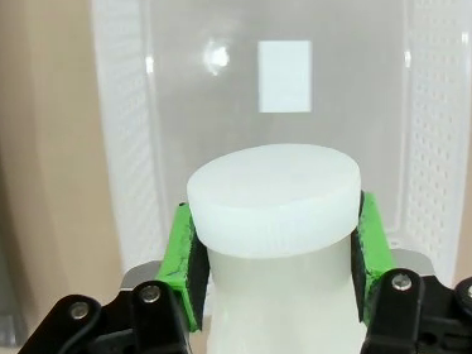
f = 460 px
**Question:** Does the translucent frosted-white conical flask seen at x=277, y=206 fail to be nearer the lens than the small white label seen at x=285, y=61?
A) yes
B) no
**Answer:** B

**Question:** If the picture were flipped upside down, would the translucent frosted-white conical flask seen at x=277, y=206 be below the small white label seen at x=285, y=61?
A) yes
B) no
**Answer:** B

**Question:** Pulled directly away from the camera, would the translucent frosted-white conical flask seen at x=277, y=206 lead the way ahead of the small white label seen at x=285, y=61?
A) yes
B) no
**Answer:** B

